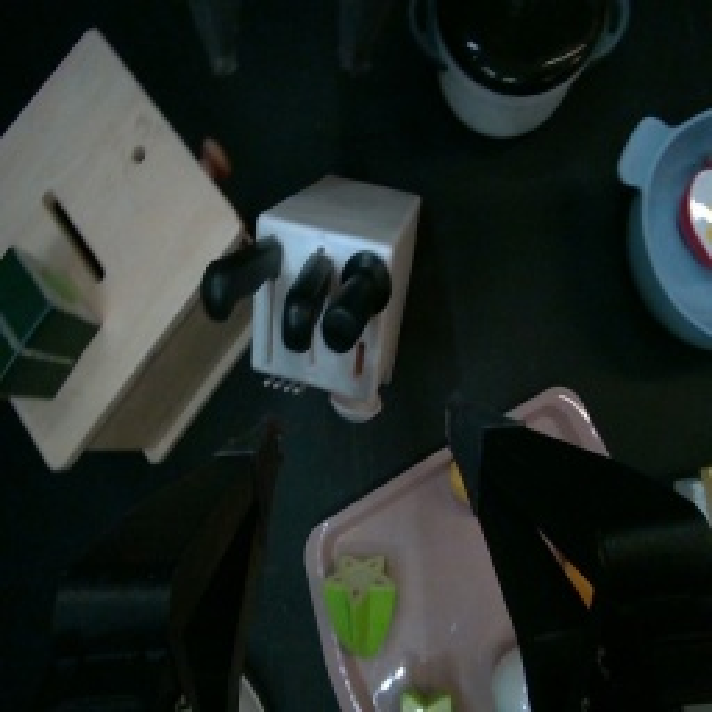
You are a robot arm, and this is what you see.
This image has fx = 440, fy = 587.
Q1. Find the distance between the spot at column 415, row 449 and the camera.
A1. Approximately 32.0 cm

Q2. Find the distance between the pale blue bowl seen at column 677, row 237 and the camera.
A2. Approximately 30.2 cm

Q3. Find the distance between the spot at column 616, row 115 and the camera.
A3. Approximately 32.7 cm

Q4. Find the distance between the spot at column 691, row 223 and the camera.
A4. Approximately 29.0 cm

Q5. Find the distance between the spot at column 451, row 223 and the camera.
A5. Approximately 33.3 cm

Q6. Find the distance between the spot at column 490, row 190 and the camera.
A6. Approximately 33.2 cm

